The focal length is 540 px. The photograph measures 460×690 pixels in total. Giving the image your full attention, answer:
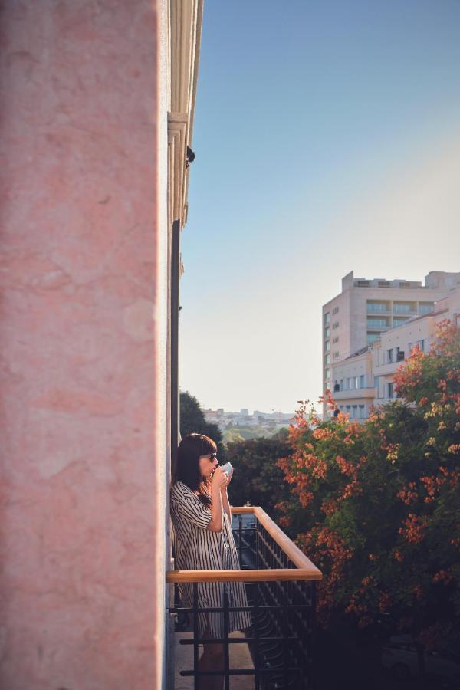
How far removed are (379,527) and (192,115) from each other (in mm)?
8021

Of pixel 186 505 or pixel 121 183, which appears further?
pixel 186 505

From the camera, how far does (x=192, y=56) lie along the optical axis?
3.87 m

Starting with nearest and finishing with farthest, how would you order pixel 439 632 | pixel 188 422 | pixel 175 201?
1. pixel 175 201
2. pixel 439 632
3. pixel 188 422

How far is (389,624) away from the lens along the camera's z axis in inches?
470

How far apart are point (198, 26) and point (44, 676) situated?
4209mm

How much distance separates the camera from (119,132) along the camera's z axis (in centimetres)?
104

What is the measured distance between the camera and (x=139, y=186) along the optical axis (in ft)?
3.40

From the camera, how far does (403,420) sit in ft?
34.5

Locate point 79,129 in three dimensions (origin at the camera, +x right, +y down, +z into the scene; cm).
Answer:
(-29, -42, 104)

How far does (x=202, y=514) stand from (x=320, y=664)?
14068 millimetres

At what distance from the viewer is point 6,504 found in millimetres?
979

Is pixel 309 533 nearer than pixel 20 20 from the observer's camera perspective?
No

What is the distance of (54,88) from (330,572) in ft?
35.0

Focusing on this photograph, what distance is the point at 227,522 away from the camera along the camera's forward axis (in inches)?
133

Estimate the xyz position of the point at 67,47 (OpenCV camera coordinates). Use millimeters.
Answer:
(-318, -581, 1044)

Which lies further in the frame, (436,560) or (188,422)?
(188,422)

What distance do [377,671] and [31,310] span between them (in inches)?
627

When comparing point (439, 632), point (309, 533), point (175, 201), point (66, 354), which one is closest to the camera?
point (66, 354)

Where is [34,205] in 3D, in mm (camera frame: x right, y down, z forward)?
(-371, -264, 1014)

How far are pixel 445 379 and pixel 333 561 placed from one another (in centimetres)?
408

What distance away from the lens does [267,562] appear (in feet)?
12.1

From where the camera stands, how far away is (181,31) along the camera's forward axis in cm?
346
